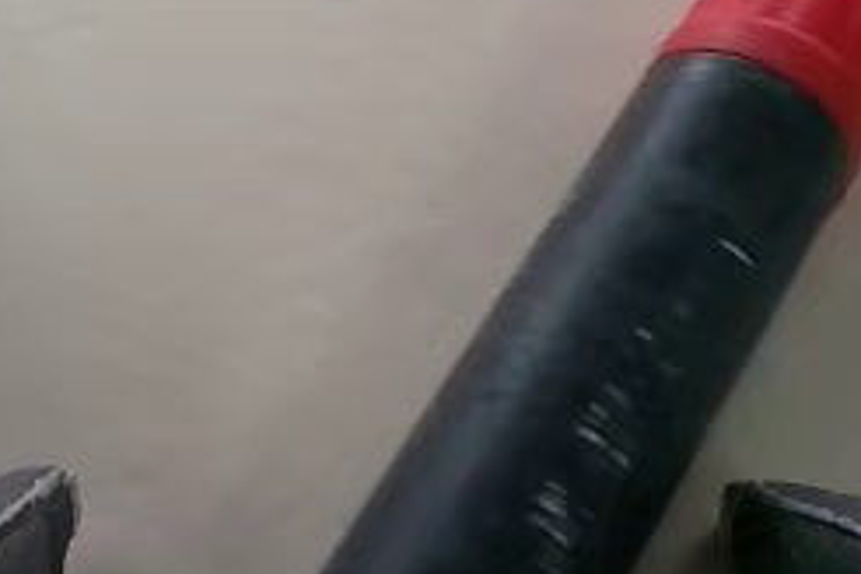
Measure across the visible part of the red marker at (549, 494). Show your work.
Physical size ~ 1.7 cm
Edges: (424, 414), (639, 552)
Size in the image = sqrt((639 - 424)**2 + (552 - 414)**2) = 255 px
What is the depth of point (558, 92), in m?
0.118
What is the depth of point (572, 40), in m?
0.119
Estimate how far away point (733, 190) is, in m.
0.098
